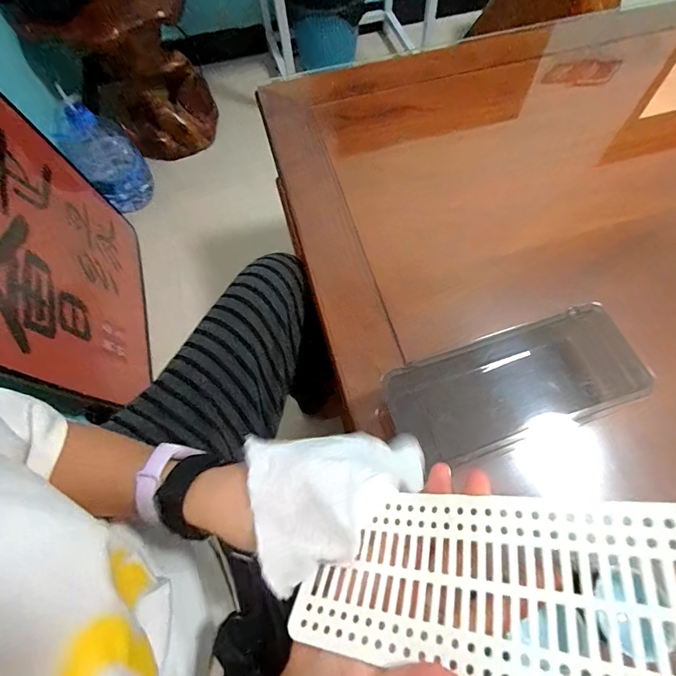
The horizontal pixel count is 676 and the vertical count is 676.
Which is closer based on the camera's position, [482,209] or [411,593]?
[411,593]

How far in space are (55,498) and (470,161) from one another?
0.617 metres

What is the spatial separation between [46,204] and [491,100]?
3.061 feet

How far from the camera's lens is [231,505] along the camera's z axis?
0.277 m

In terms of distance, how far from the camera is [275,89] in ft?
2.264

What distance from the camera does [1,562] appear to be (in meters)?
0.206

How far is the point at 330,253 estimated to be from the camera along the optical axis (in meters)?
0.654

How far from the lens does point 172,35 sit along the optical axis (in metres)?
1.368

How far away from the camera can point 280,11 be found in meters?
1.262

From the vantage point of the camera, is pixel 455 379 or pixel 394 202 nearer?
pixel 455 379

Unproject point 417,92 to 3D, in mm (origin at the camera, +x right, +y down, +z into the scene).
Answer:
(141, -432, 711)

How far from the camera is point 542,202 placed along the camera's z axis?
597 millimetres

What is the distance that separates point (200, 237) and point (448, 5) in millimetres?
1293

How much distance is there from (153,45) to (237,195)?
16.51 inches

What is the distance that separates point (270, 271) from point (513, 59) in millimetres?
614

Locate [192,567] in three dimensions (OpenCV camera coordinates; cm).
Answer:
(-12.2, 19.2, 36.3)

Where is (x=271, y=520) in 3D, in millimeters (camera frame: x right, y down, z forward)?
(-40, 113, 264)

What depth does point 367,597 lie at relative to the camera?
24.3 centimetres

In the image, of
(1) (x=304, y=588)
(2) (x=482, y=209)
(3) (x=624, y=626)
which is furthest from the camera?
(2) (x=482, y=209)

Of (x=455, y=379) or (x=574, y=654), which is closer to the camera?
(x=574, y=654)

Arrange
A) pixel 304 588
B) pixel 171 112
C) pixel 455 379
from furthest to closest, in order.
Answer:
pixel 171 112 → pixel 455 379 → pixel 304 588

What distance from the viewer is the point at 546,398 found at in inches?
17.23

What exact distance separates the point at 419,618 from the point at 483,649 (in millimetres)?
35
